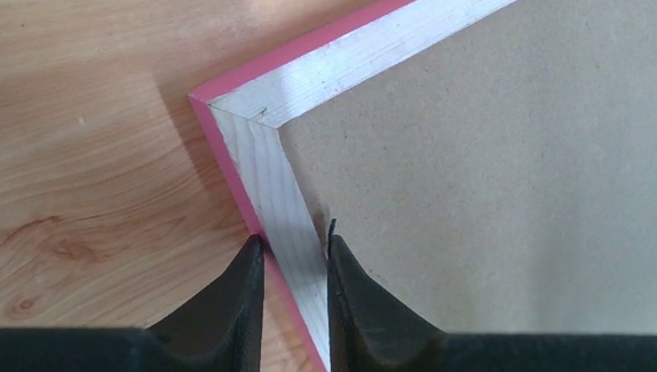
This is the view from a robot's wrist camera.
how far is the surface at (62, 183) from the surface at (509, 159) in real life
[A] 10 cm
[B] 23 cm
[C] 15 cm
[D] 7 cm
[C] 15 cm
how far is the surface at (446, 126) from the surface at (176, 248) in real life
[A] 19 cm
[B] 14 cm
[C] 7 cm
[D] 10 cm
[D] 10 cm
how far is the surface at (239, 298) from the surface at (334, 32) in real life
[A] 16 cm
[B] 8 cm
[B] 8 cm
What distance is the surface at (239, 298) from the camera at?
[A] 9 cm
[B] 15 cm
[A] 9 cm
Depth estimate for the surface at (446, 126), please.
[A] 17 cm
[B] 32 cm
[A] 17 cm
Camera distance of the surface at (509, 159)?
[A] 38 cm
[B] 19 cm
[B] 19 cm
